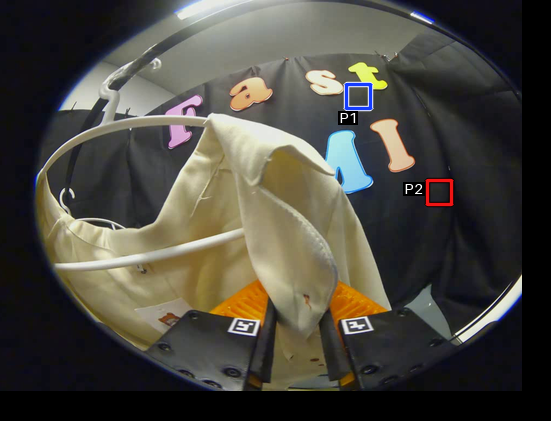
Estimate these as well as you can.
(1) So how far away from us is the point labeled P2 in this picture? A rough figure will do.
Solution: 53 centimeters
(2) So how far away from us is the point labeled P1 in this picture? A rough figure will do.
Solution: 61 centimeters
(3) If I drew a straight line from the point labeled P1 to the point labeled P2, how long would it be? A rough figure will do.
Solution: 70 centimeters
